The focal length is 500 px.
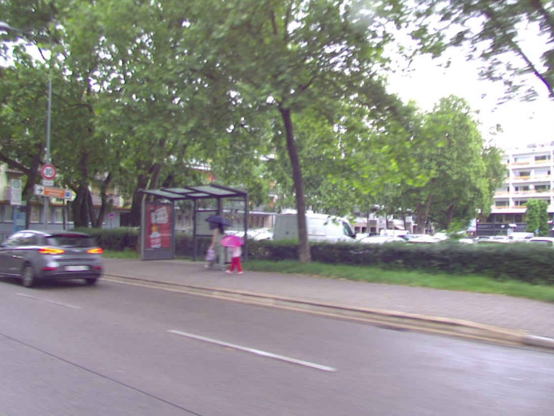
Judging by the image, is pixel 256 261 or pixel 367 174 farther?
pixel 367 174

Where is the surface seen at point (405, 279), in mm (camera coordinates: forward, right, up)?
(12806, 3346, -1800)

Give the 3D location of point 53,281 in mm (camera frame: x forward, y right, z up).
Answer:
(11705, -5197, -1665)

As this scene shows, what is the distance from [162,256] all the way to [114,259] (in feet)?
26.1

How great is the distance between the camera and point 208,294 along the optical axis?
1188cm

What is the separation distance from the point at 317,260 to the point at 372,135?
199 inches

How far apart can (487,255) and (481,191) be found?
53435mm

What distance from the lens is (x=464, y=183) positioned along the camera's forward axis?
62.1m

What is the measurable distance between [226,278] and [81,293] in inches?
153

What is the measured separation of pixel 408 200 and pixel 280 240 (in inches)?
1944

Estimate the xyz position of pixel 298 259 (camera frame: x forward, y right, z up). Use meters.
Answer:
(18.86, 0.81, -1.90)

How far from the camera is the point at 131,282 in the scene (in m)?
14.2

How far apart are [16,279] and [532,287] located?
41.8 ft

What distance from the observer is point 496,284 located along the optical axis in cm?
1145

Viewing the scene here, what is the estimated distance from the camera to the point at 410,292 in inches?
431

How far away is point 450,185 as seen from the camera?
208 feet

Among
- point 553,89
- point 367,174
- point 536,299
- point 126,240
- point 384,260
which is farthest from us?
point 126,240

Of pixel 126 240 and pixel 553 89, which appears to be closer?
pixel 553 89

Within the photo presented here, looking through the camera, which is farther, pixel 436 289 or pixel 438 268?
pixel 438 268

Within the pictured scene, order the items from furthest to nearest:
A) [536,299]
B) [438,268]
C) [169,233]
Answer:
[169,233], [438,268], [536,299]

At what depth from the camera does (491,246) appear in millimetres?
13907

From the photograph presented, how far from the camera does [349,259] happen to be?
17218 mm

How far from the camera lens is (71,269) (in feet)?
38.9
